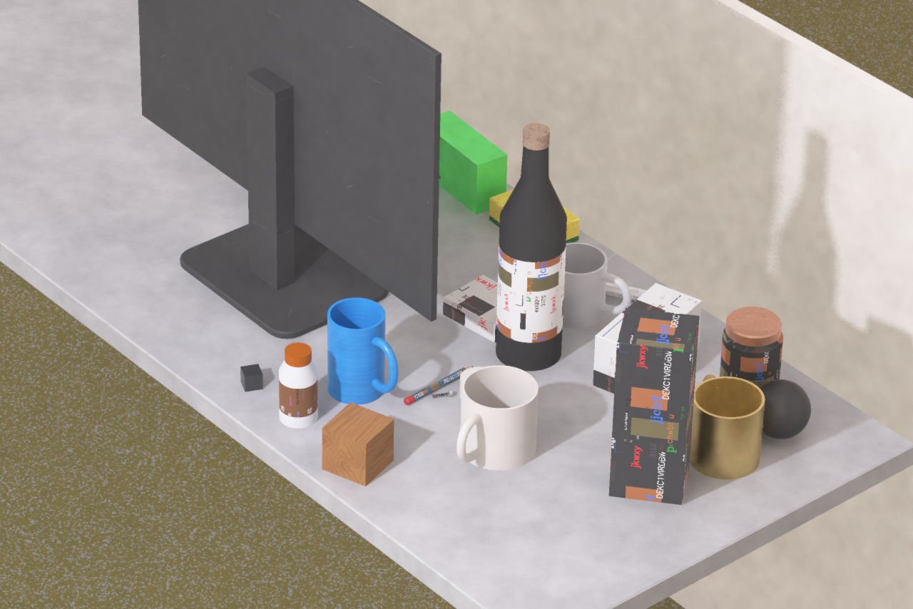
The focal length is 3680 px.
<question>Is the spot at pixel (3, 36) nearer the camera than the ball located at (784, 408), or is it the reverse?</question>
<answer>The ball located at (784, 408)</answer>
<question>What is the distance between the spot at pixel (484, 172) and the spot at pixel (416, 253), measured point to point? Round it. Say it as you would aloud.</question>
<answer>Thirty-eight centimetres</answer>
<question>Is the bottle located at (298, 387) more remote from the camera than the spot at pixel (322, 520)? True or false?</question>
<answer>False</answer>
<question>Can you tell how far the mug located at (588, 287) is from the camera? Round it. Say it as you would aloud.</question>
<answer>Four hundred twenty-seven centimetres</answer>
<question>What distance is the spot at pixel (484, 172) from the camera at? Round it. Say it as you would aloud.</question>
<answer>Four hundred forty-seven centimetres</answer>
<question>So how far away from us is the spot at pixel (777, 85) in this picture? Round it. Say it as you would aloud.</question>
<answer>Four hundred sixty-four centimetres</answer>
